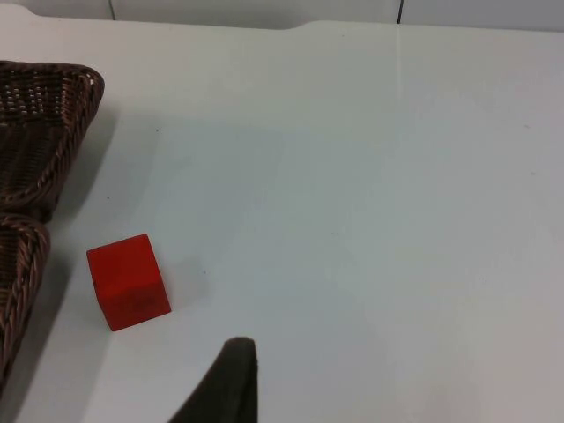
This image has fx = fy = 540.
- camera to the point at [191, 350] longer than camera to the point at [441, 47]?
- no
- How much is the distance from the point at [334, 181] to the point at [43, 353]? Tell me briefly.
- Best guess: 29.8 cm.
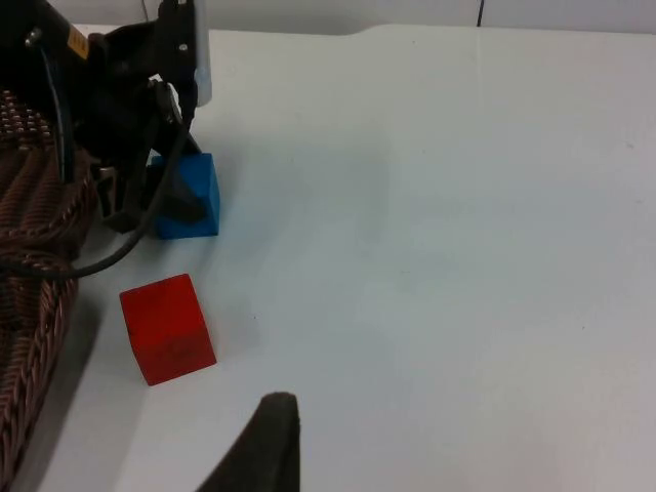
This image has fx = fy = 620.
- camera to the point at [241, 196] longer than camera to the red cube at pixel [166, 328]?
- yes
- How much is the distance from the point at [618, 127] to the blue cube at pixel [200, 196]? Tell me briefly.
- Best guess: 39.9 cm.
